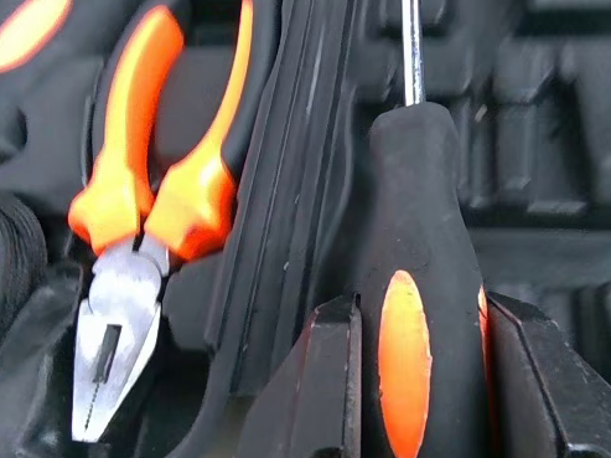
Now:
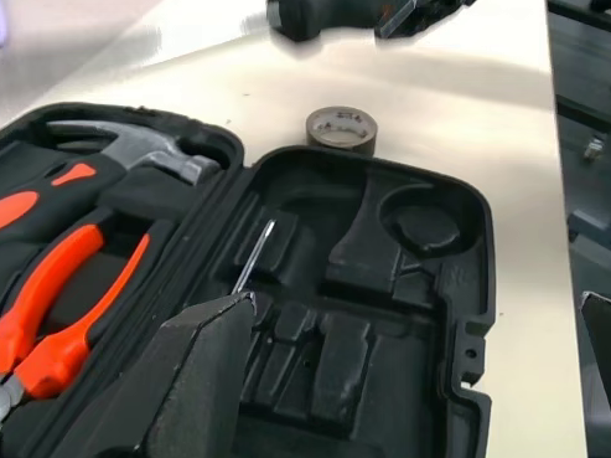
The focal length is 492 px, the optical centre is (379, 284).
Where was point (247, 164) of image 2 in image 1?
out of view
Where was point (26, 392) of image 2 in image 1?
[173, 254]
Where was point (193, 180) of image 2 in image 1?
out of view
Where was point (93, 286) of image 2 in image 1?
[198, 95]
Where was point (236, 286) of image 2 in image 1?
[401, 46]
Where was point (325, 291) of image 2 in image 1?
[529, 27]
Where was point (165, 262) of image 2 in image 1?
[290, 31]
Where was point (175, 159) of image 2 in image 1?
out of view
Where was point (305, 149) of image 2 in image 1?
out of view
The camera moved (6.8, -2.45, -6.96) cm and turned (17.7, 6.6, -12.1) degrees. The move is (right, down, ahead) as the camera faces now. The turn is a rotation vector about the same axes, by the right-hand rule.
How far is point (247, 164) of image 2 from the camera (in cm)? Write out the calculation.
Same point in image 1: out of view, so can't triangulate
Estimated depth ~ 31.6 cm
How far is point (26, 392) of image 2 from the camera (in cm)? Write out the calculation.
Same point in image 1: (173, 254)
Lens distortion: too large to triangulate
Estimated depth ~ 18.6 cm
